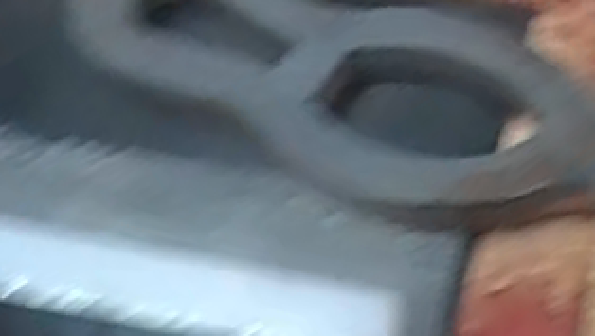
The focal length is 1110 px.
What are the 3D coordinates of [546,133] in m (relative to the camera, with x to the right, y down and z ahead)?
(0.096, -0.013, 0.422)

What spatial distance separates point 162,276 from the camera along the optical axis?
392 millimetres

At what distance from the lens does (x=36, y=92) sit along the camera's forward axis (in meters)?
0.506

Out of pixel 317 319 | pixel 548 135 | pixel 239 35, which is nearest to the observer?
pixel 317 319

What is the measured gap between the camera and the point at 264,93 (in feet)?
1.465

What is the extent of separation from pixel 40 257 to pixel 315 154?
0.356 ft

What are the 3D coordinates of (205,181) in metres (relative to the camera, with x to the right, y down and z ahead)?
(-0.037, 0.006, 0.462)

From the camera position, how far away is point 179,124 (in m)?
0.484

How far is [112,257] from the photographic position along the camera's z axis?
1.323 ft

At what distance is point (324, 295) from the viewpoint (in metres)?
0.378

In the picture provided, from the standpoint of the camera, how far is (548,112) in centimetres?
42.6

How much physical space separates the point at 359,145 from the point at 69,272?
0.389 ft

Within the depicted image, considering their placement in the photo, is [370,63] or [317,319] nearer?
[317,319]

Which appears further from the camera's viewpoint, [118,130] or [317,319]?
[118,130]

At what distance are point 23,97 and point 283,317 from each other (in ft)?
0.632

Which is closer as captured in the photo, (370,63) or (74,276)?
(74,276)

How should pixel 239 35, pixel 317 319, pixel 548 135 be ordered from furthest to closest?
pixel 239 35 → pixel 548 135 → pixel 317 319

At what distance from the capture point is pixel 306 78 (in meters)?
0.447

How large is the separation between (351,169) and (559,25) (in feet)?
0.426

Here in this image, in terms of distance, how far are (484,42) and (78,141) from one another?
177 mm

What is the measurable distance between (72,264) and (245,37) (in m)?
0.125

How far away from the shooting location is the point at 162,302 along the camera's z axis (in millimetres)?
384

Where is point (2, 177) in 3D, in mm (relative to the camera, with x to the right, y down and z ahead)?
(-121, 4, 474)
